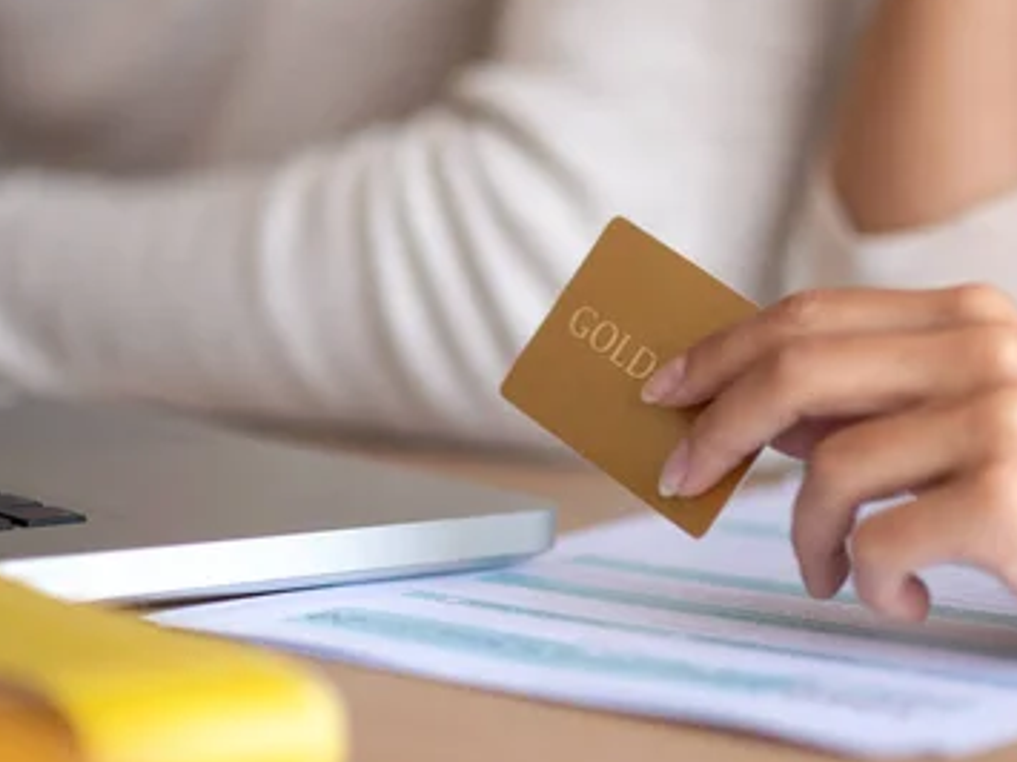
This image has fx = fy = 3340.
The range from the camera to the white paper document is eighty-three centimetres.
The gold credit card is at a depth of eighty-six centimetres.
The distance from the camera to the point at [723, 376] is eighty-four centimetres.
Seen from the camera, the point at [10, 729] lies at a depth of sixty-seven centimetres.
The white paper document at [709, 643] and the gold credit card at [620, 359] are eight centimetres apart.
The point at [995, 396] is at a depth of eighty-one centimetres.
The range from the camera to the point at [600, 302] is eighty-six centimetres.
The segment joining the point at [600, 302] and the point at [995, 396] has a length of eleven centimetres.
